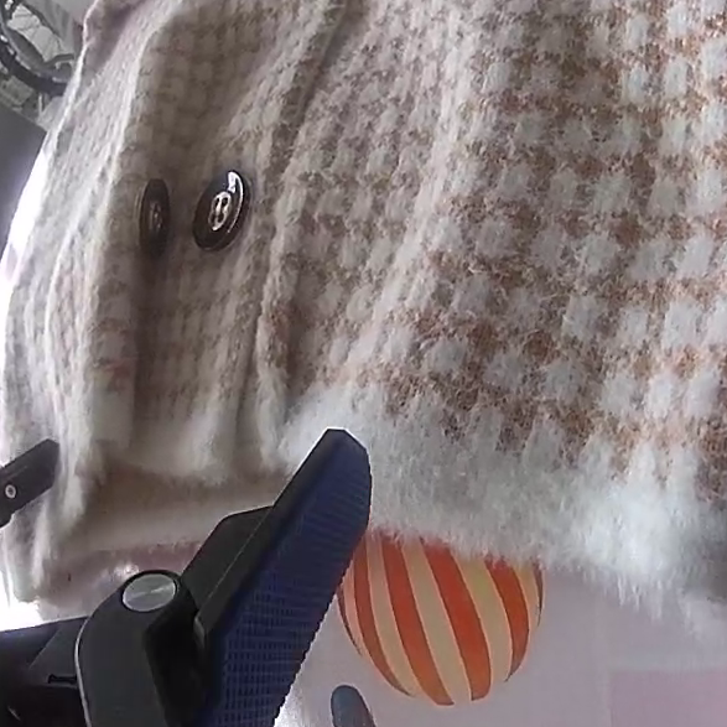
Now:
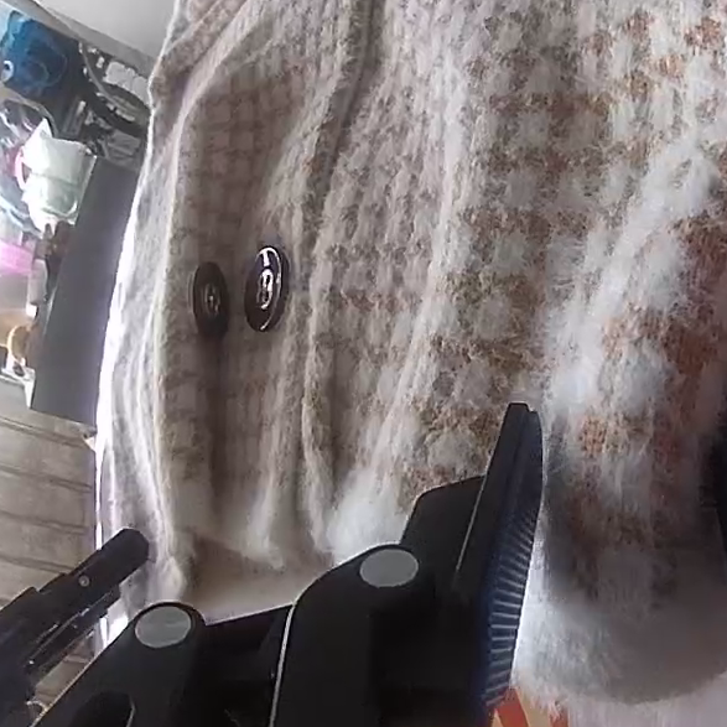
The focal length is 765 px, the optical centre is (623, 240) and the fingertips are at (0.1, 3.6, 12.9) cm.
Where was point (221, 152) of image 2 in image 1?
[179, 78]
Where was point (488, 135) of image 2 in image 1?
[501, 80]
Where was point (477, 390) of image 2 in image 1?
[476, 302]
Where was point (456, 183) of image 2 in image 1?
[462, 121]
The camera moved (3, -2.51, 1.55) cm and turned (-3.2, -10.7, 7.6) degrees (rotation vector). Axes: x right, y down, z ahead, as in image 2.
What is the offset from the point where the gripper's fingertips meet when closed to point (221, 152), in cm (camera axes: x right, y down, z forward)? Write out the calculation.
Match in image 1: (179, 78)
Lens distortion: too large to triangulate
Estimated depth ≈ 27.0 cm
Right of the camera ≈ -15.9 cm
Down from the camera ≈ -3.4 cm
Offset = (right, down, depth) - fingertips = (-15.9, -3.4, 27.0) - (0.1, 3.6, 12.9) = (-16.0, -7.0, 14.1) cm
Would the fingertips close on that exact spot? no
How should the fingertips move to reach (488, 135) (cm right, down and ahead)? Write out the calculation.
Match in image 1: (501, 80)
Lens distortion: small
Without the rotation = (501, 80) rotated by (3.2, 10.7, -7.6) degrees = (621, 46)
Shift in x = 621 - 488 = 133 px
Pixels from centre = 621 - 623 = -2 px
Depth = (focal length · move right - pixels from centre · move ahead) / shift = (765 · 3 - (-2) · 1.55) / 133 = (2295 - (-3.1)) / 133 = 2298.1 / 133 = 17.3 cm
Right of the camera = (x - centre x) · depth / focal length = (488 - 623) · 17.3 / 765 = -3.1 cm
Down from the camera = (y - centre y) · depth / focal length = (135 - 240) · 17.3 / 765 = -2.4 cm
Offset = (right, down, depth) - fingertips = (-3.1, -2.4, 17.3) - (0.1, 3.6, 12.9) = (-3.2, -6.0, 4.4) cm
Would the fingertips close on that exact spot? no
